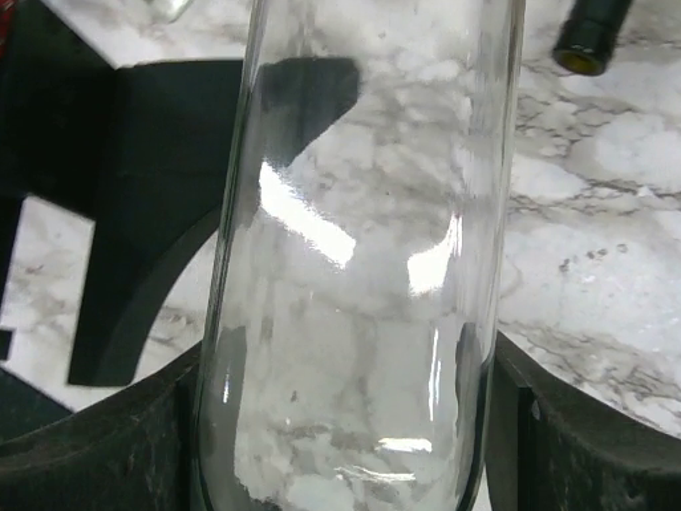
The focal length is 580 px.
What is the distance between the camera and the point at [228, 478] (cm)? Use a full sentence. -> From the lens, the point at [228, 478] is about 10.7 centimeters away.
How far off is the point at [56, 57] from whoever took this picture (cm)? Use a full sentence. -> The camera sees the point at [56, 57] at a depth of 16.0 centimeters.
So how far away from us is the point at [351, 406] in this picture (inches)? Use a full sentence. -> The distance from the camera to the point at [351, 406] is 4.3 inches.
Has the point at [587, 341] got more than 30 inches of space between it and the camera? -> nope
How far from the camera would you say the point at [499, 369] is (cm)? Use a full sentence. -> The point at [499, 369] sits 11.5 centimeters from the camera.
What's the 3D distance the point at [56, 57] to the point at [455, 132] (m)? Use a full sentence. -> The straight-line distance between the point at [56, 57] and the point at [455, 132] is 0.111 meters.
